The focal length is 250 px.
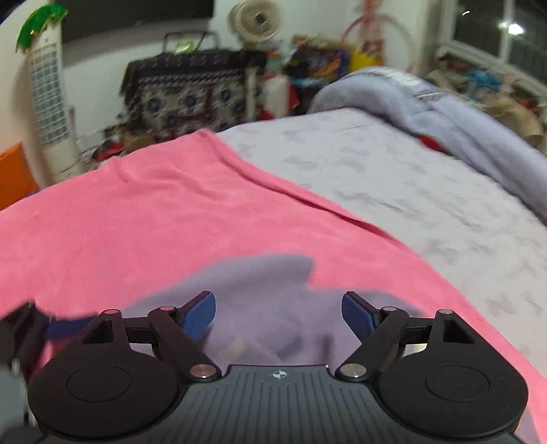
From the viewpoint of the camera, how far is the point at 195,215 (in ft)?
0.956

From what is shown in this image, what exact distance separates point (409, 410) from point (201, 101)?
1417mm

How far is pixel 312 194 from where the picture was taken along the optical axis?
0.346 meters

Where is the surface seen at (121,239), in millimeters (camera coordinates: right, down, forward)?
(-177, 4, 247)

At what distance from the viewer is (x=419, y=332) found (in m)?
0.080

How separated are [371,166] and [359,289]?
299mm

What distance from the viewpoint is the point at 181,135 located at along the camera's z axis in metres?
1.207

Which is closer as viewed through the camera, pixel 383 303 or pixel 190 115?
pixel 383 303

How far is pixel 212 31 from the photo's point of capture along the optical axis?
1.134 meters

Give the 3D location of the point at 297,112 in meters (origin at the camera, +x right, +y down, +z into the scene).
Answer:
(0.121, -0.830, 1.572)

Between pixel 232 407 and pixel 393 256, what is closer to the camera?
pixel 232 407

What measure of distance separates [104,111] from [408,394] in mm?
1559

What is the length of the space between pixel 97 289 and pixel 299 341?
193mm

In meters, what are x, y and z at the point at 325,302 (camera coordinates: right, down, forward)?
(0.039, 0.056, 0.210)

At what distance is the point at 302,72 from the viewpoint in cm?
142.9

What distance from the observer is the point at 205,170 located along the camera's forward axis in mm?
363

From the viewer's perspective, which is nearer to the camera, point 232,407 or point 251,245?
point 232,407

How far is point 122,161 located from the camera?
345 mm

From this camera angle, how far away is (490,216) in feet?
1.308

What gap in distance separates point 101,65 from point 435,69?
2.737 meters

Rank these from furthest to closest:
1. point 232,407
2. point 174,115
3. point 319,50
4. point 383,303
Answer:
point 319,50
point 174,115
point 383,303
point 232,407

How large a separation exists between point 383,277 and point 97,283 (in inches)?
11.66

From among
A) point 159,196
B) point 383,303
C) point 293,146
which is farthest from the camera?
point 293,146
